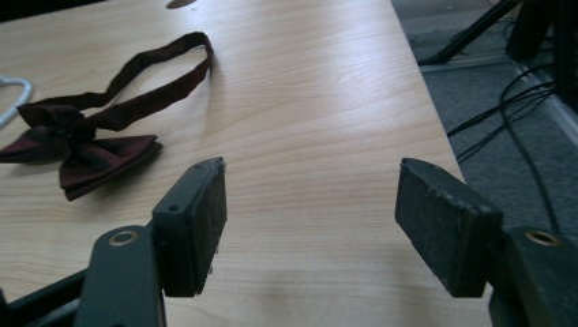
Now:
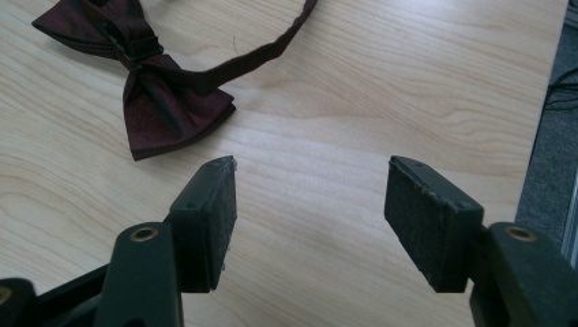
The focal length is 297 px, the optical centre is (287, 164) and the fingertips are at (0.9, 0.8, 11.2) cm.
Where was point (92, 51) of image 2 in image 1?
[38, 154]
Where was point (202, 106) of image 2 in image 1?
[130, 151]
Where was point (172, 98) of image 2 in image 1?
[100, 150]
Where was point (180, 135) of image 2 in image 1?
[108, 167]
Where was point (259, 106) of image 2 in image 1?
[183, 138]
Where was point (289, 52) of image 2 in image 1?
[199, 98]
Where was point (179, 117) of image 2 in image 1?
[106, 157]
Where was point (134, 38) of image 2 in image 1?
[61, 115]
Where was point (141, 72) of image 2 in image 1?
[75, 144]
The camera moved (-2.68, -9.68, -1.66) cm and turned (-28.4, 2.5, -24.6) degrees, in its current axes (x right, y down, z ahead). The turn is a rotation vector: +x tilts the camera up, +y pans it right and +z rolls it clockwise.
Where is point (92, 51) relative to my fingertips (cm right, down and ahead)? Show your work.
Match in image 1: (38, 154)
Lens distortion: small
Corrected for the turn = (38, 154) rotated by (28.4, -2.5, 24.6) degrees = (13, -164)
Parallax in y = -164 - 51 = -215 px
Pixels from centre = -164 - 164 = -328 px
Depth = (focal length · move down - pixels from centre · move ahead) / parallax = (297 · (-9.68) - (-328) · (-1.66)) / (-215) = (-2874.96 - 544.48) / (-215) = -3419.44 / (-215) = 15.9 cm
Right of the camera ≈ -10.6 cm
Down from the camera ≈ -6.1 cm
Offset = (right, down, depth) - fingertips = (-10.6, -6.1, 15.9) - (0.9, 0.8, 11.2) = (-11.5, -6.9, 4.7) cm
Would the fingertips close on that exact spot? no
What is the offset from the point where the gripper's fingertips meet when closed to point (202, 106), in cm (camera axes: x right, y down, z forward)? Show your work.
Match in image 1: (130, 151)
Lens distortion: small
Corrected for the turn = (130, 151) rotated by (28.4, -2.5, 24.6) degrees = (135, -105)
Parallax in y = -105 - 106 = -211 px
Pixels from centre = -105 - 164 = -269 px
Depth = (focal length · move down - pixels from centre · move ahead) / parallax = (297 · (-9.68) - (-269) · (-1.66)) / (-211) = (-2874.96 - 446.54) / (-211) = -3321.5 / (-211) = 15.7 cm
Right of the camera = (x - centre x) · depth / focal length = (202 - 287) · 15.7 / 297 = -4.5 cm
Down from the camera = (y - centre y) · depth / focal length = (106 - 164) · 15.7 / 297 = -3.1 cm
Offset = (right, down, depth) - fingertips = (-4.5, -3.1, 15.7) - (0.9, 0.8, 11.2) = (-5.4, -3.9, 4.5) cm
Would the fingertips close on that exact spot? no
